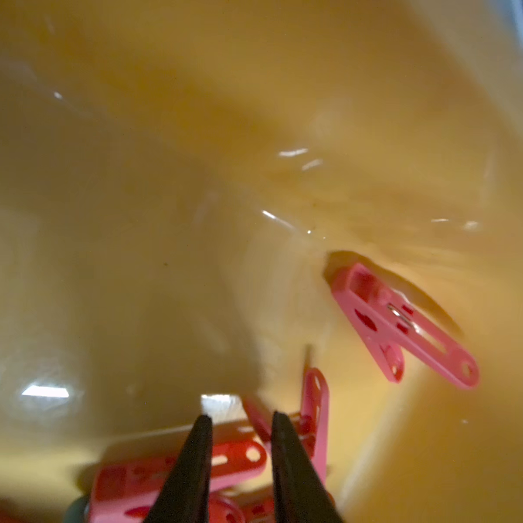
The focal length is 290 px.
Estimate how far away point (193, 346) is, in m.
0.094
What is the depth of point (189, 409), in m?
0.098
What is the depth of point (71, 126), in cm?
7.2
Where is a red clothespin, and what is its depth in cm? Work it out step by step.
Position in the image: (389, 324)
Edges: (377, 364), (421, 313)
Size in the image = √((421 − 377)² + (364 − 313)²) = 67 px
Real size ≈ 2.4 cm
Depth = focal length × real size / size in the image = 290 × 2.4 / 67 = 10.4 cm
